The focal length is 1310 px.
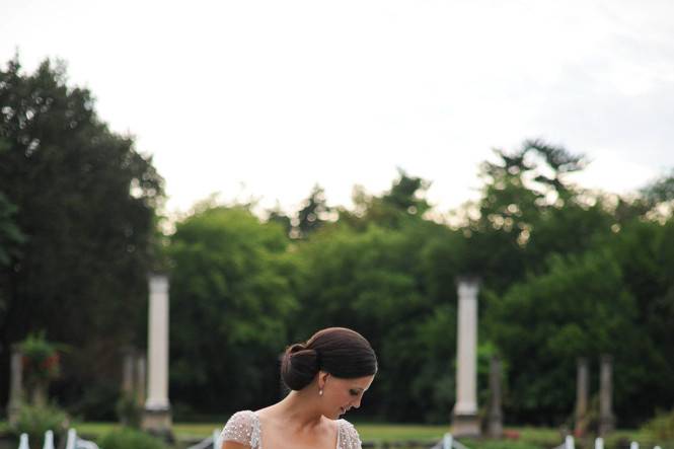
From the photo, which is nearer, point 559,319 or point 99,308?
point 99,308

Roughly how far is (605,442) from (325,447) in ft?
68.9

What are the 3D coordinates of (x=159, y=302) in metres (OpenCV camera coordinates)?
(-3.72, 1.63, 27.50)

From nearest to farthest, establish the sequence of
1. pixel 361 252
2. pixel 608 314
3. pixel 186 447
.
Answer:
pixel 186 447
pixel 608 314
pixel 361 252

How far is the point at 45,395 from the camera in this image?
27438 millimetres

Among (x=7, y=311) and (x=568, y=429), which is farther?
(x=7, y=311)

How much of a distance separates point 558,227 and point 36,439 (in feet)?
91.8

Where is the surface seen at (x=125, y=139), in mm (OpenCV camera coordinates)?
(-5818, -2338, 36062)

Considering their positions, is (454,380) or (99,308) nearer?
(99,308)

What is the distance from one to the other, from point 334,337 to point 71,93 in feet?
105

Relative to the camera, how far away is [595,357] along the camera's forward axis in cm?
4097

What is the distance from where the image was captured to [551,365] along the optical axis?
43000mm

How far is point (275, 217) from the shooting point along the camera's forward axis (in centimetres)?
6562

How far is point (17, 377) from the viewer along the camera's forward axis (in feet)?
85.7

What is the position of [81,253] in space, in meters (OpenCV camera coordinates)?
(-6.65, 0.77, 34.19)

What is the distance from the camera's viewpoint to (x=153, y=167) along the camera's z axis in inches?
1436

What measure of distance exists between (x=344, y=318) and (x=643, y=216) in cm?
1229

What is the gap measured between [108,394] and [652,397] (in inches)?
679

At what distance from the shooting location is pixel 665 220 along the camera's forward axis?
1790 inches

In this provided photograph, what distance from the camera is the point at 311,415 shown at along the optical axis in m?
3.84

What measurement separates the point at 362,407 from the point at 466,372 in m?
25.0

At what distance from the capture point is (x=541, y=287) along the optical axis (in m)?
42.4

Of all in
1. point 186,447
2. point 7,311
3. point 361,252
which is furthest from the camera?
point 361,252
